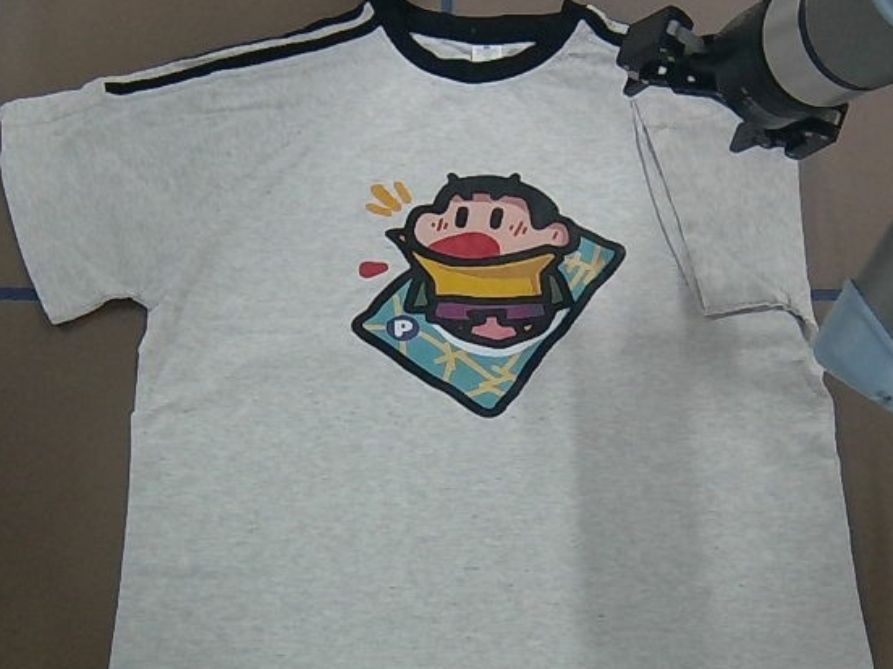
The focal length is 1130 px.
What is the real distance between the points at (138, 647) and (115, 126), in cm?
43.6
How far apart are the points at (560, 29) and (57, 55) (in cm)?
43.4
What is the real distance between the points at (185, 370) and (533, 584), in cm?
31.1
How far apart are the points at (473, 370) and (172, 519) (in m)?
0.251
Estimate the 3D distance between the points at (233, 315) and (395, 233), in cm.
14.5
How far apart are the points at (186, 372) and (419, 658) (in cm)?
28.4
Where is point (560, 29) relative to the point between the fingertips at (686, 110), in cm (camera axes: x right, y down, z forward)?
-8.0, -11.4, 15.6
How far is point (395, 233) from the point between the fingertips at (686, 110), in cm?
24.6
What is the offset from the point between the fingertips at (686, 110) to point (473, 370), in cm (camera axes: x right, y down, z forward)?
-15.6, 18.8, 4.6
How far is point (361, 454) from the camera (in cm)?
85.0
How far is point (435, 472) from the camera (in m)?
0.845
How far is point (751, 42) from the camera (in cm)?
66.2
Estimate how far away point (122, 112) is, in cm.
94.6
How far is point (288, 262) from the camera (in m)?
0.904
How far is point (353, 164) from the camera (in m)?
0.936
